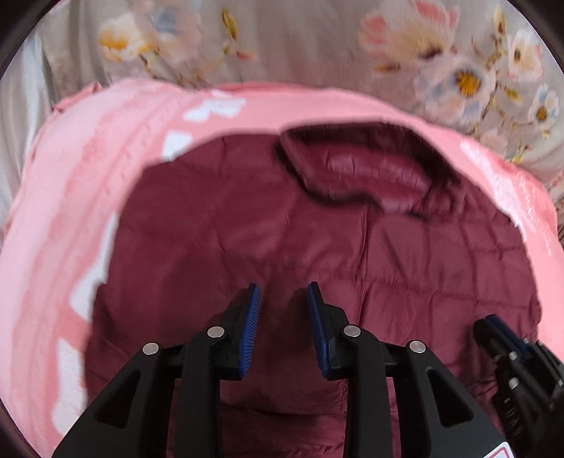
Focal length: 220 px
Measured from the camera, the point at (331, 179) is 203 millimeters away.
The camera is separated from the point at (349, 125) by 226 millimeters.
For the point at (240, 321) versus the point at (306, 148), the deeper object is the point at (306, 148).
